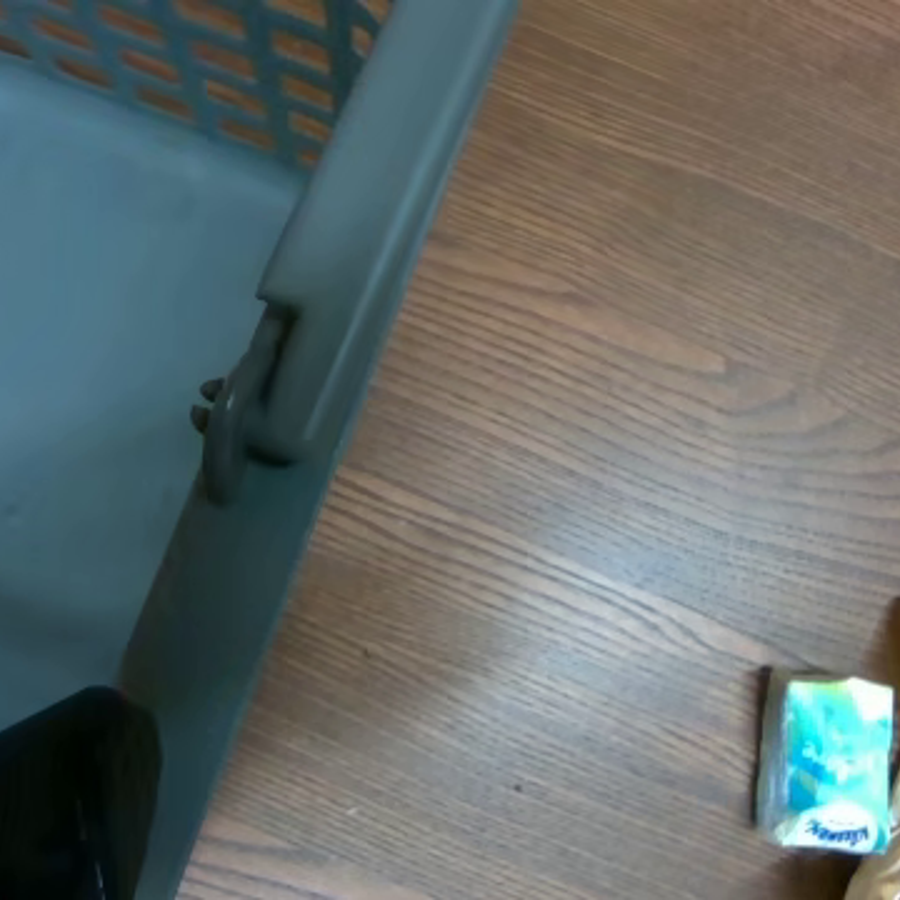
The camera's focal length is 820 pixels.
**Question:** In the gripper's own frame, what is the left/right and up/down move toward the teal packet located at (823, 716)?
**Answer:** right: 12.9 cm, then down: 18.7 cm

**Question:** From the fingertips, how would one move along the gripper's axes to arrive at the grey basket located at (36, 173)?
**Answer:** left: 21.4 cm, then up: 2.7 cm, then forward: 29.5 cm

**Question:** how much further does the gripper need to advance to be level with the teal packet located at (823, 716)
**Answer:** approx. 19.7 cm

